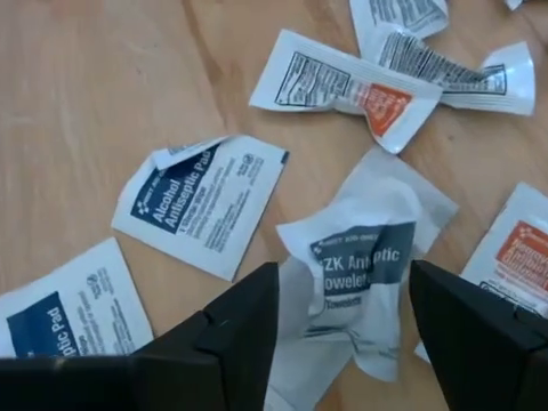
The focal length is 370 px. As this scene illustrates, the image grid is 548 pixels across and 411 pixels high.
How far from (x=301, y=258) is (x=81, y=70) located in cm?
12.4

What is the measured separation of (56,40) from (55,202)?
76mm

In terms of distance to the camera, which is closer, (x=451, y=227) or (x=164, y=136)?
(x=451, y=227)

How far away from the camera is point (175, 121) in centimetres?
14.4

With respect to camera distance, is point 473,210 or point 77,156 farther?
point 77,156

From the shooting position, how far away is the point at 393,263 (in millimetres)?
104

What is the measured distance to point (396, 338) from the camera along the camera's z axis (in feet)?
0.337

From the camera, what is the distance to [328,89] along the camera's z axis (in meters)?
0.130

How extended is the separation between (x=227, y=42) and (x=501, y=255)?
5.00 inches

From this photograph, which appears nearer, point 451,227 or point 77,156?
point 451,227

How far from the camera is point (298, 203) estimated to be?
0.409ft

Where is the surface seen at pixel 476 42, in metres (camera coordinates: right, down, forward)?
(0.074, -0.060, 0.128)

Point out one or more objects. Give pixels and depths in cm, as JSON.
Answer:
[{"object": "crumpled antiseptic towelette packet", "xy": [361, 277], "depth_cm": 10.5}]

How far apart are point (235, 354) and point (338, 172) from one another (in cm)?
7.6

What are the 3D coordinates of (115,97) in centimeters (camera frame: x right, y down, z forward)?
(-6.2, -4.3, 15.3)

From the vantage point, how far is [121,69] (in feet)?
0.515

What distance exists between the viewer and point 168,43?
0.156 metres

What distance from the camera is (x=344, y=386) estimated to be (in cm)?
10.6
